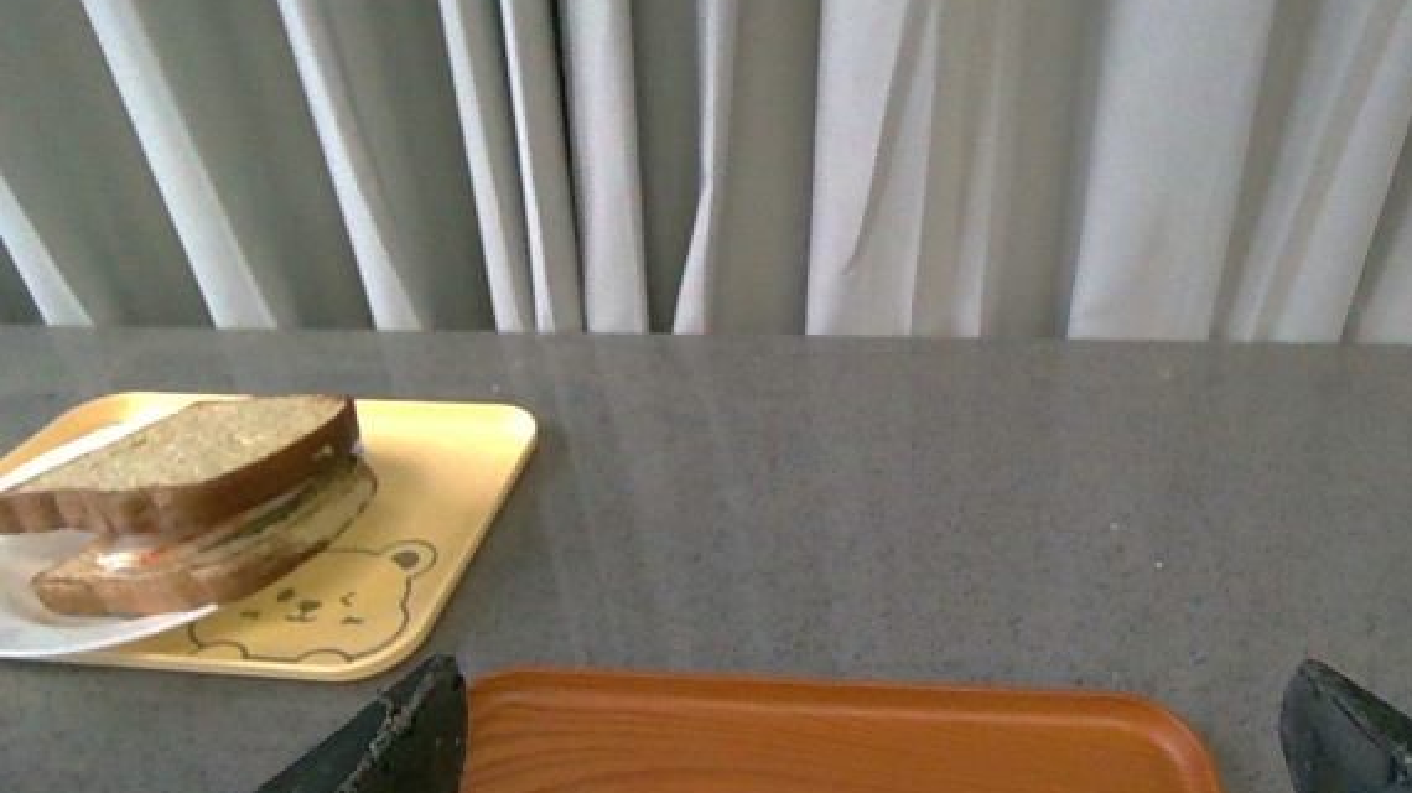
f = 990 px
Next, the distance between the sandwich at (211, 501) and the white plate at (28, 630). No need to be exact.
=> around 12 cm
